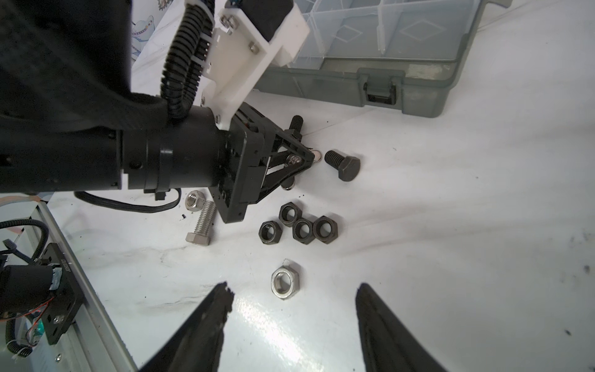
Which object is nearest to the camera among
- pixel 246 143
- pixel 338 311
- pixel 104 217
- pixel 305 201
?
pixel 246 143

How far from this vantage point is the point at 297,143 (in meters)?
0.20

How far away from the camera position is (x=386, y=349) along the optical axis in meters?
0.07

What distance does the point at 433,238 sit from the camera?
161mm

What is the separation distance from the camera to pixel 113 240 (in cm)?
34.2

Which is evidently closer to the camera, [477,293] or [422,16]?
[477,293]

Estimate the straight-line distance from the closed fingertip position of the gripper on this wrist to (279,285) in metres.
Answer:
0.11

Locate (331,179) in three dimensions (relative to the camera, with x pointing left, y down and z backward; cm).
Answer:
(-4.3, 0.4, -21.3)

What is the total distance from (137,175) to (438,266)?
0.690 ft

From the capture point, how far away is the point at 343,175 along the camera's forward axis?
0.622 ft

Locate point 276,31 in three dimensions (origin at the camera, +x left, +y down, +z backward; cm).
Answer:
(0.8, -8.2, -12.7)

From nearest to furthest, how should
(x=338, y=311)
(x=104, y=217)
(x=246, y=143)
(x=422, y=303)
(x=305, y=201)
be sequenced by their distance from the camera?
(x=246, y=143) < (x=422, y=303) < (x=338, y=311) < (x=305, y=201) < (x=104, y=217)

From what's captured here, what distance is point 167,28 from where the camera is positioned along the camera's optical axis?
1.866ft

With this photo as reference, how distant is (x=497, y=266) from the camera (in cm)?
14.1

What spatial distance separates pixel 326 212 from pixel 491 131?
0.15 metres

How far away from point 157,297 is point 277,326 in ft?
0.56

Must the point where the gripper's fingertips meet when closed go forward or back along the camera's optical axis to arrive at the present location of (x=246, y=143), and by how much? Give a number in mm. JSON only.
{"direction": "forward", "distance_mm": 30}

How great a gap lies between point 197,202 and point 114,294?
0.18 meters

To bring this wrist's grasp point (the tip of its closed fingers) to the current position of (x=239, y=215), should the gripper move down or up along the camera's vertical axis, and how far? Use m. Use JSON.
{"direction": "up", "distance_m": 0.023}

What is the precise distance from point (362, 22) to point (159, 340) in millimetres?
387

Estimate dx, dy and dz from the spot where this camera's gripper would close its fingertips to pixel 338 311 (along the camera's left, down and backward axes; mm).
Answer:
(-42, 54, -77)

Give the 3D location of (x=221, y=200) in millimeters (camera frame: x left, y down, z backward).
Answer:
(50, 17, -152)

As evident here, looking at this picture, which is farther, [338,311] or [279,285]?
[279,285]

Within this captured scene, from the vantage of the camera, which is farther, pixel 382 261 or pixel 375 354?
pixel 382 261

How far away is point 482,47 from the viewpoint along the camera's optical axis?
191mm

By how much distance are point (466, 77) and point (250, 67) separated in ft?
0.64

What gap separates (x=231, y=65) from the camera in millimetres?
131
